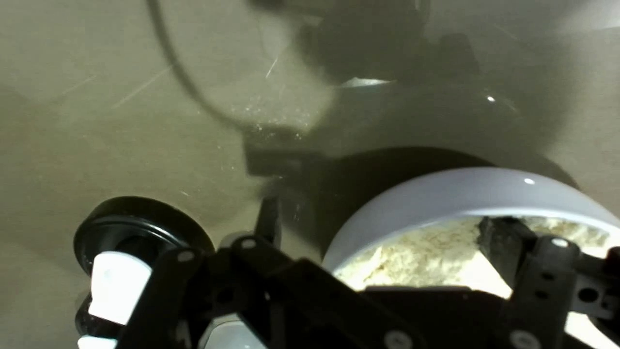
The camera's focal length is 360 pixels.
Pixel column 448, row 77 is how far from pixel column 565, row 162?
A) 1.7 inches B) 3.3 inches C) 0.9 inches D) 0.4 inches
B
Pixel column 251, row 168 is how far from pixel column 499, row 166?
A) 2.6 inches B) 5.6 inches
B
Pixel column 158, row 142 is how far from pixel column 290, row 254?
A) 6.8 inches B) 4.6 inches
B
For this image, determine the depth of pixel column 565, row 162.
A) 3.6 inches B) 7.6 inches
B
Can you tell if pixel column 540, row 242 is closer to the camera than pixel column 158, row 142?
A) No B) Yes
B
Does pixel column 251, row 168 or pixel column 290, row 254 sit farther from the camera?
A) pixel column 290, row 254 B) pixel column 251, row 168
A
